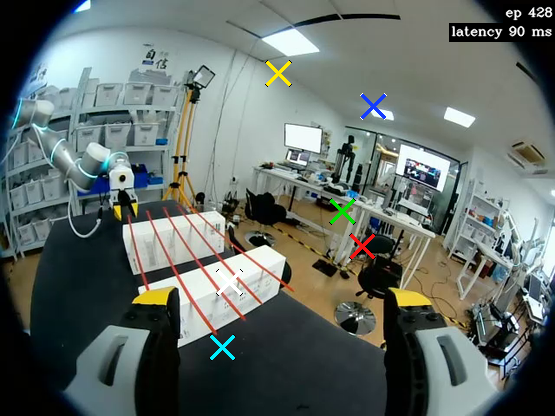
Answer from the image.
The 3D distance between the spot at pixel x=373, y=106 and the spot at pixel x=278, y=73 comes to 91.6 inches.
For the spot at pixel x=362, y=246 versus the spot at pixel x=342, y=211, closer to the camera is the spot at pixel x=362, y=246.
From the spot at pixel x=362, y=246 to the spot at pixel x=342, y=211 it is 117.0 inches.
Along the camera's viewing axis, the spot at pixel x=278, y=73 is 110.1 inches out.
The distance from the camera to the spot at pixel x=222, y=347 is 9.4 inches.
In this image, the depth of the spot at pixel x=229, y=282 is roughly 10.5 inches.
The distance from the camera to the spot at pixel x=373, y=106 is 134.9 inches.
